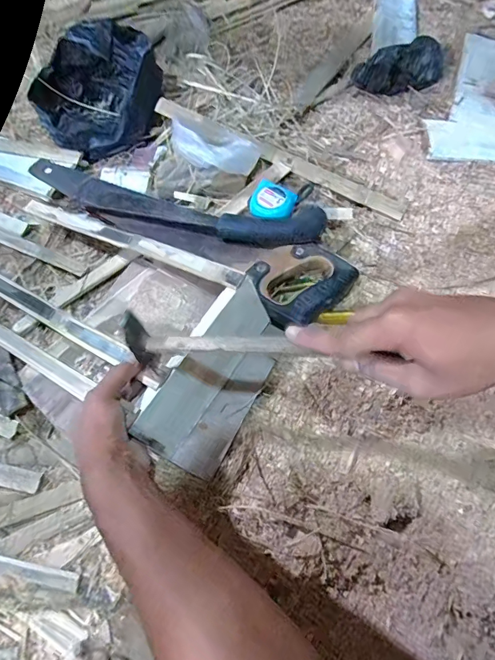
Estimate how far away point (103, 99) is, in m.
0.601
